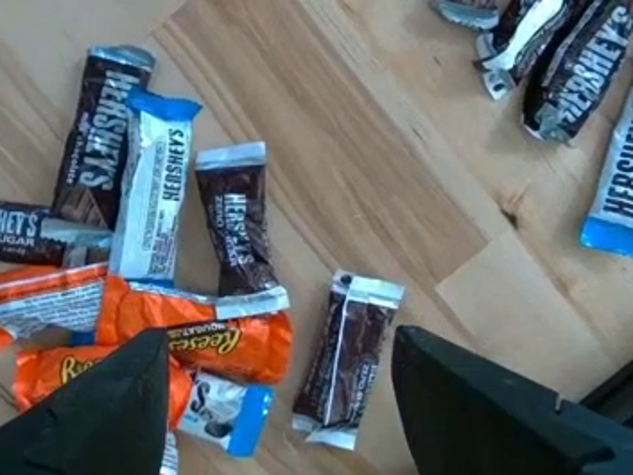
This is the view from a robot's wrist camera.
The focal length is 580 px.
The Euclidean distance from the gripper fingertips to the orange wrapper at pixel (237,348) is 5.9 inches.
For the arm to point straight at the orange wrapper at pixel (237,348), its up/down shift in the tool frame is 2.9 inches down.
